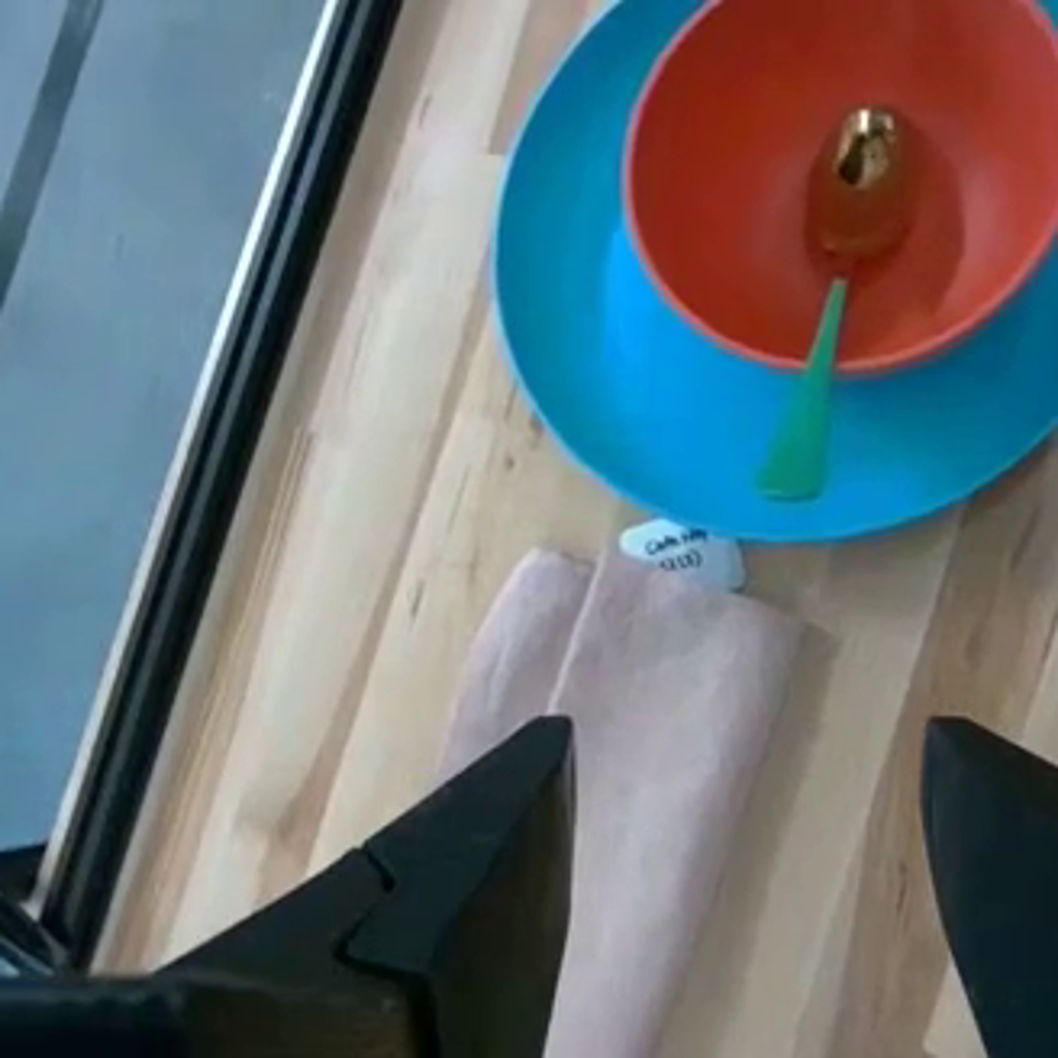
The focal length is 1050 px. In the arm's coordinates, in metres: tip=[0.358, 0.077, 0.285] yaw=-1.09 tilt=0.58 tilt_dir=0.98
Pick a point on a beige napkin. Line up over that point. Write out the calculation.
Beige napkin: pixel (675, 649)
Going straight down, the gripper lands at: (946, 758)
Offset right in the image ≈ -0.101 m
Offset up in the image ≈ 0.042 m
Image right, in the arm's axes = (cos(yaw), sin(yaw)) = (cos(-1.09), sin(-1.09)) = (0.462, -0.887)
Image up, in the arm's axes = (-sin(yaw), cos(yaw)) = (0.887, 0.462)
Move = offset right × image right + offset up × image up = -0.101 × (0.462, -0.887) + 0.042 × (0.887, 0.462) = (-0.009, 0.109) m
New position = tip + move = (0.358, 0.077) + (-0.009, 0.109) = (0.349, 0.186) m
Length of the move = √((-0.009)² + 0.109²) = 0.109 m
Lined up already (within 0.02 m)? 0.109 ≥ 0.02, so no
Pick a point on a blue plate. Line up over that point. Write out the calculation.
Blue plate: pixel (659, 408)
Going straight down, the gripper lands at: (946, 758)
Offset right in the image ≈ -0.108 m
Offset up in the image ≈ 0.141 m
Image right, in the arm's axes = (cos(yaw), sin(yaw)) = (cos(-1.09), sin(-1.09)) = (0.462, -0.887)
Image up, in the arm's axes = (-sin(yaw), cos(yaw)) = (0.887, 0.462)
Move = offset right × image right + offset up × image up = -0.108 × (0.462, -0.887) + 0.141 × (0.887, 0.462) = (0.075, 0.161) m
New position = tip + move = (0.358, 0.077) + (0.075, 0.161) = (0.433, 0.238) m
Length of the move = √(0.075² + 0.161²) = 0.178 m
Lined up already (within 0.02 m)? 0.178 ≥ 0.02, so no
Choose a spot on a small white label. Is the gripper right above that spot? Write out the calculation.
Small white label: pixel (698, 553)
Going straight down, the gripper lands at: (946, 758)
Offset right in the image ≈ -0.094 m
Offset up in the image ≈ 0.082 m
Image right, in the arm's axes = (cos(yaw), sin(yaw)) = (cos(-1.09), sin(-1.09)) = (0.462, -0.887)
Image up, in the arm's axes = (-sin(yaw), cos(yaw)) = (0.887, 0.462)
Move = offset right × image right + offset up × image up = -0.094 × (0.462, -0.887) + 0.082 × (0.887, 0.462) = (0.029, 0.121) m
New position = tip + move = (0.358, 0.077) + (0.029, 0.121) = (0.387, 0.198) m
Length of the move = √(0.029² + 0.121²) = 0.124 m
Lined up (within 0.02 m)? 0.124 ≥ 0.02, so no
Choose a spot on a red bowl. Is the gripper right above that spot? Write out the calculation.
Red bowl: pixel (775, 62)
Going straight down, the gripper lands at: (946, 758)
Offset right in the image ≈ -0.048 m
Offset up in the image ≈ 0.255 m
Image right, in the arm's axes = (cos(yaw), sin(yaw)) = (cos(-1.09), sin(-1.09)) = (0.462, -0.887)
Image up, in the arm's axes = (-sin(yaw), cos(yaw)) = (0.887, 0.462)
Move = offset right × image right + offset up × image up = -0.048 × (0.462, -0.887) + 0.255 × (0.887, 0.462) = (0.204, 0.160) m
New position = tip + move = (0.358, 0.077) + (0.204, 0.160) = (0.562, 0.237) m
Length of the move = √(0.204² + 0.160²) = 0.259 m
Lined up (within 0.02 m)? 0.259 ≥ 0.02, so no
